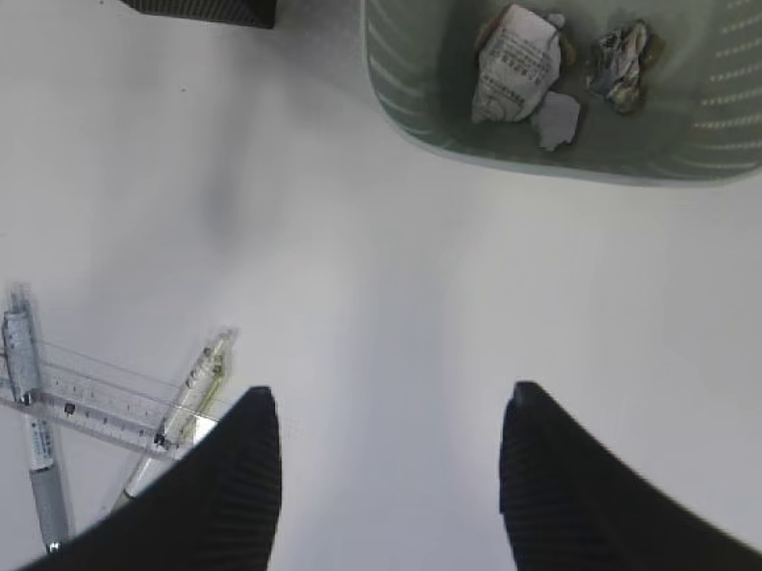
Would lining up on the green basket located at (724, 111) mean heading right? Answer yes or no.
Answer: Yes
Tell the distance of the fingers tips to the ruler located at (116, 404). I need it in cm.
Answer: About 26.3 centimetres from the ruler located at (116, 404).
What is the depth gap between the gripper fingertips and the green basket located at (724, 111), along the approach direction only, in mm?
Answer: About 167 millimetres, forward only.
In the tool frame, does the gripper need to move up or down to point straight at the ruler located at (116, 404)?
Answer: Move the gripper down.
